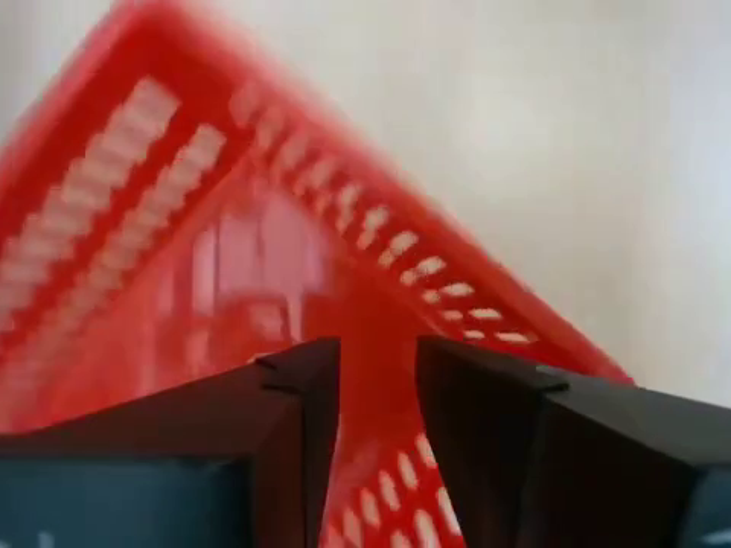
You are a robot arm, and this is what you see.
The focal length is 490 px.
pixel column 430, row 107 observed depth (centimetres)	14.1
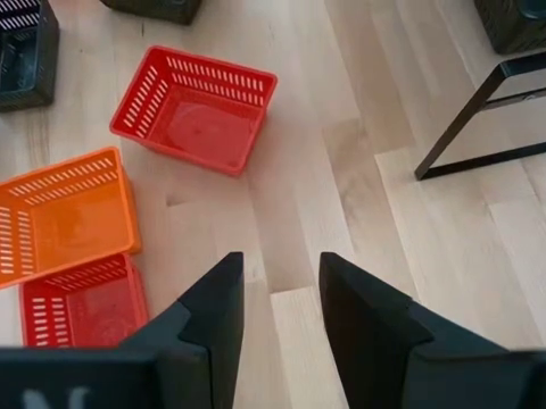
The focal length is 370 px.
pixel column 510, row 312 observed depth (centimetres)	36.1
